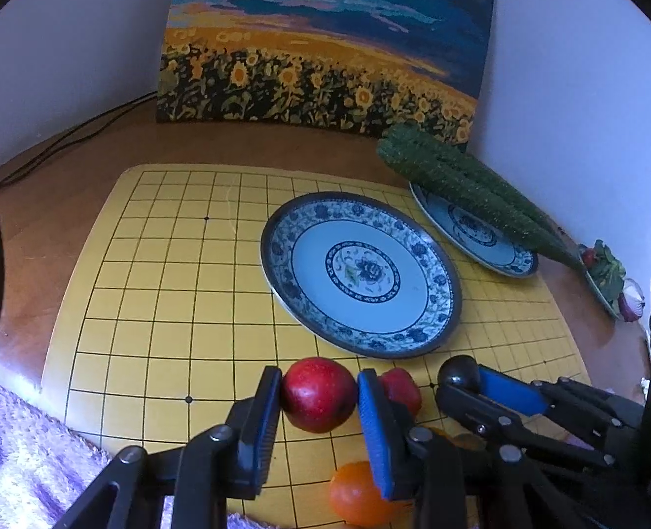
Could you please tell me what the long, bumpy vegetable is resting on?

The long, bumpy green vegetable is resting on a blue and white plate.

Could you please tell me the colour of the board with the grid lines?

Pale yellow with black lines.

I'm trying to figure out how much farther back the red apple @ (317,394) is than the spot at pixel (173,466). Any idea?

The gap is 4.1 centimetres.

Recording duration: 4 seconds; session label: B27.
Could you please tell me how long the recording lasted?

The recording lasted 4 seconds.

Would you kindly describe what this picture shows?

A black and blue gripper is near some fruit on a grid-lined board, with patterned plates, vegetables and a painting of sunflowers behind.

Estimate the camera's range to the spot at pixel (348,171).

About 32.0 centimetres.

Could you estimate how far the spot at pixel (188,59) is from the camera?

I'd estimate 28.2 centimetres.

